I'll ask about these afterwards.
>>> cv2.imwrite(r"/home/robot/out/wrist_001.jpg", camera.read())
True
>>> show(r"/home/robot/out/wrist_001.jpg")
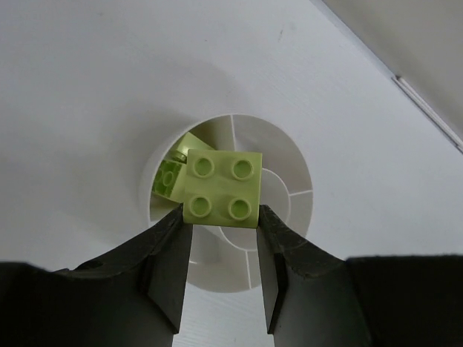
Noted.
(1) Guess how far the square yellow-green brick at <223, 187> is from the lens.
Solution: 13 cm
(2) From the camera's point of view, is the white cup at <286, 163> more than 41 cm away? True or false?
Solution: False
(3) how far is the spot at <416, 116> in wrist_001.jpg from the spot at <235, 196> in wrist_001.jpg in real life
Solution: 46 cm
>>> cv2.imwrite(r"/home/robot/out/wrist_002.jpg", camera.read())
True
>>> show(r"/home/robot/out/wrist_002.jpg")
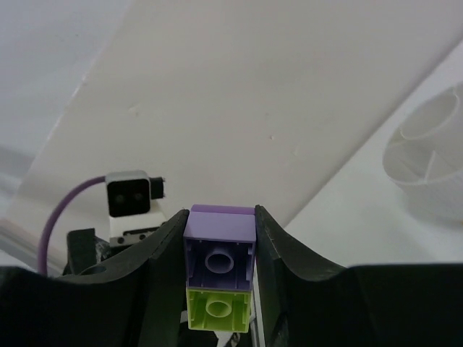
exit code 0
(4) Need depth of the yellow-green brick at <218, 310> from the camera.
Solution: 15 cm
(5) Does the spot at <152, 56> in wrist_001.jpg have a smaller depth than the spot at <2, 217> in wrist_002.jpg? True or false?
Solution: True
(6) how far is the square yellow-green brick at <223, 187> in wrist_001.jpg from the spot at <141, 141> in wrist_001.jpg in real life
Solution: 19 cm
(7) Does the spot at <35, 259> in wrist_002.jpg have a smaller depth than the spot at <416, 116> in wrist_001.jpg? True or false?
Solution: False
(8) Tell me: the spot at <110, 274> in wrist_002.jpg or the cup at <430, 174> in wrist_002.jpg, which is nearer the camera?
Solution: The spot at <110, 274> in wrist_002.jpg
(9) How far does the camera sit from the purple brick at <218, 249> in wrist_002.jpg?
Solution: 13 cm
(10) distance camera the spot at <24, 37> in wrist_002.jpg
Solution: 55 cm
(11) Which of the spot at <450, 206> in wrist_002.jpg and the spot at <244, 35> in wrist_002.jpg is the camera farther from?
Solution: The spot at <244, 35> in wrist_002.jpg
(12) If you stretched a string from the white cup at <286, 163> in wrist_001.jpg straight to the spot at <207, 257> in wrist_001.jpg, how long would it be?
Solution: 13 cm
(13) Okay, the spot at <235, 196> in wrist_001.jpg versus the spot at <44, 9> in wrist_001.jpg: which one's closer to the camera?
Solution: The spot at <235, 196> in wrist_001.jpg
